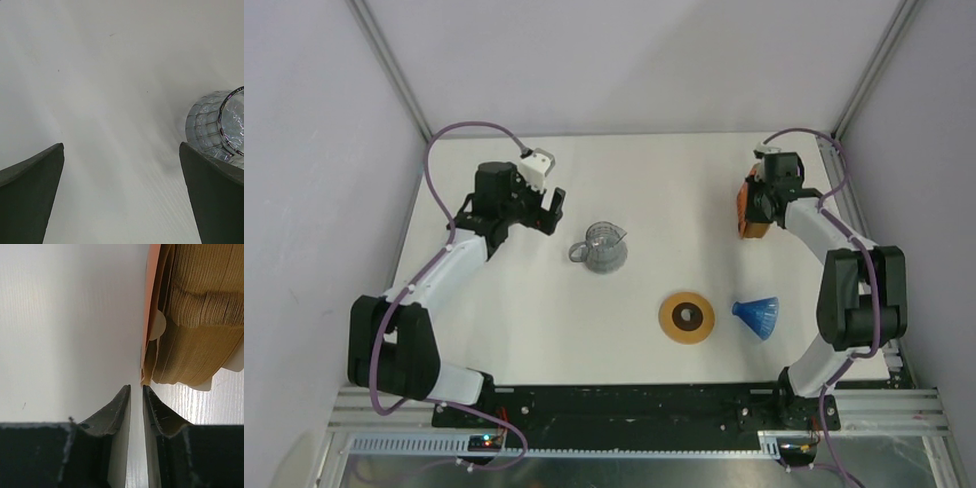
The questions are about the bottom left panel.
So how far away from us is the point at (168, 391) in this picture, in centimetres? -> It's about 21.8 cm away.
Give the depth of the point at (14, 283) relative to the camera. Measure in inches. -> About 9.0 in from the camera.
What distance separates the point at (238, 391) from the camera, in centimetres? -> 20.4 cm.
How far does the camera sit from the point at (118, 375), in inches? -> Roughly 8.9 in.
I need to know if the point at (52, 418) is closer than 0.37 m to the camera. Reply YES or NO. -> YES
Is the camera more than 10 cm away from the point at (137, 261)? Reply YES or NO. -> YES
